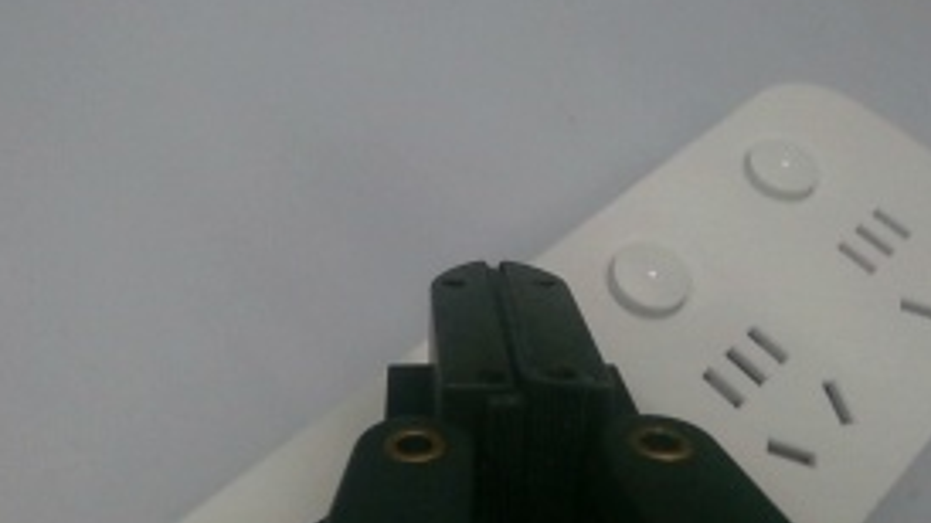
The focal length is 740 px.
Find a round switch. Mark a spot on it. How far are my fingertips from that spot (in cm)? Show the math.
Where the fingertips would meet: pixel (471, 321), depth ≈ 11.2 cm
Round switch: pixel (650, 276), depth ≈ 13.5 cm
Forward = object depth − fingertip depth = 13.5 − 11.2 = 2.3 cm
Right of the fingertips ≈ 3.4 cm
Down from the fingertips ≈ -0.7 cm
Total distance = √(forward² + right² + down²) = √(2.3² + 3.4² + (-0.7)²) = 4.2 cm
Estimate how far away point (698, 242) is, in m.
0.141
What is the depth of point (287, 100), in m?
0.198
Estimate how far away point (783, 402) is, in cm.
12.4
